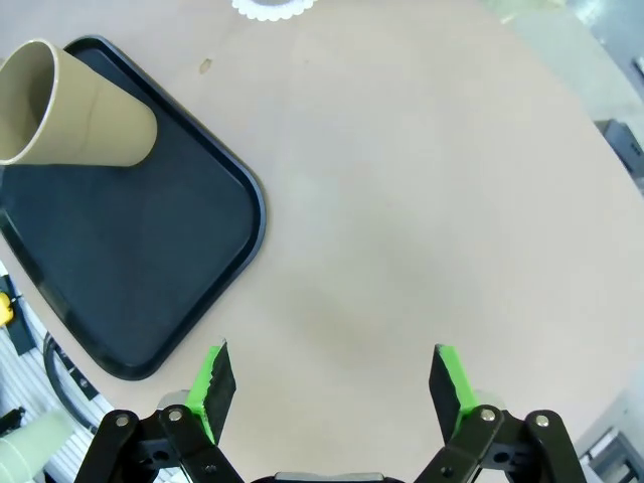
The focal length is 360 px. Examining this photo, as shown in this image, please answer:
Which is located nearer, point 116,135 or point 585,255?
point 116,135

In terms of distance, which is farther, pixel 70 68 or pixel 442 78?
pixel 442 78

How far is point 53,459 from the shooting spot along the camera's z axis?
21.17 inches

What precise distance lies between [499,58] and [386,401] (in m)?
0.353

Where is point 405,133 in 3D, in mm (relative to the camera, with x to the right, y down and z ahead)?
(72, -106, 303)

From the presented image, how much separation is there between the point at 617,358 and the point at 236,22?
1.822 ft

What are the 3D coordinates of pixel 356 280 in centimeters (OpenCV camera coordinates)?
(3.0, 2.4, 32.0)

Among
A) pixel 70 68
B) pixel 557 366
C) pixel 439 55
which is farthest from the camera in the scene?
pixel 557 366

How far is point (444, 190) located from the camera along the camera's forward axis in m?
0.307

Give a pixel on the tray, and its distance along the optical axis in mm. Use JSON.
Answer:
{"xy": [130, 252], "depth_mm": 326}

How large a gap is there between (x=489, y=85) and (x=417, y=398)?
0.310 m

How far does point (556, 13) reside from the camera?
0.332m

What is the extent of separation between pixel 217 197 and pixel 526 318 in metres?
0.316

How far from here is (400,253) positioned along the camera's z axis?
31.5 centimetres

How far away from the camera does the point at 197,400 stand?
10.4 centimetres

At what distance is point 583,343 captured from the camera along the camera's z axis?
316 mm

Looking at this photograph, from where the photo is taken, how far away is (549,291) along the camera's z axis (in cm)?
31.2

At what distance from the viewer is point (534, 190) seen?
0.302m
